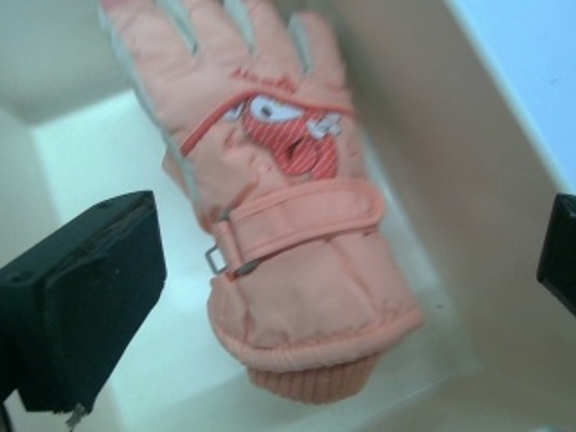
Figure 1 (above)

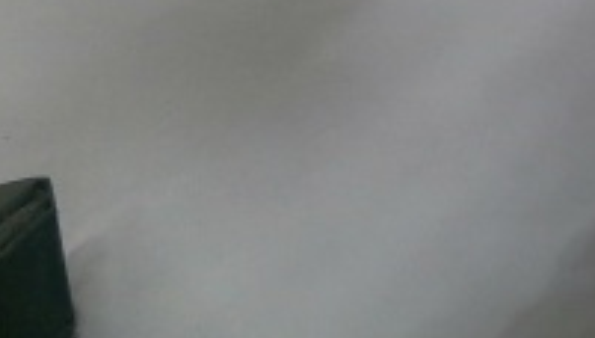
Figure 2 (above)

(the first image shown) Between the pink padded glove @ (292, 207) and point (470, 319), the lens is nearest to the pink padded glove @ (292, 207).
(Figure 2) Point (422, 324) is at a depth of 9.5 cm.
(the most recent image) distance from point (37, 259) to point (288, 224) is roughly 3.8 cm
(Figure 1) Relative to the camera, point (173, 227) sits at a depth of 25.6 cm.
